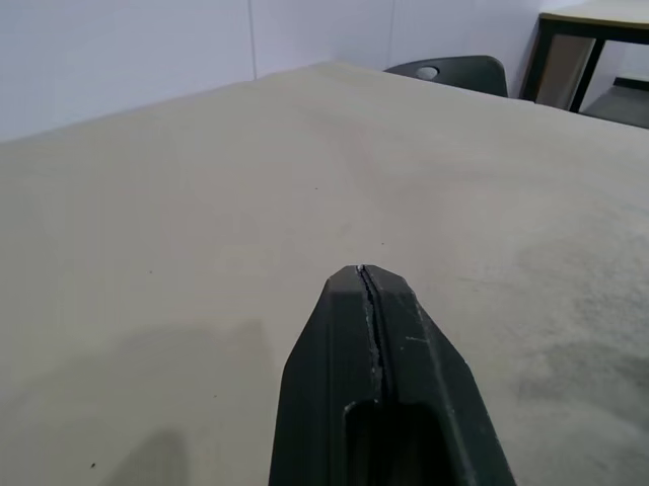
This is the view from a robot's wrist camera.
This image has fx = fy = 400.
Depth to point (475, 266), please.
Approx. 258 mm.
Camera distance of point (571, 254)?
Approx. 269 mm.
What's the z-distance of point (477, 410) from the camera?
Approx. 60 mm.
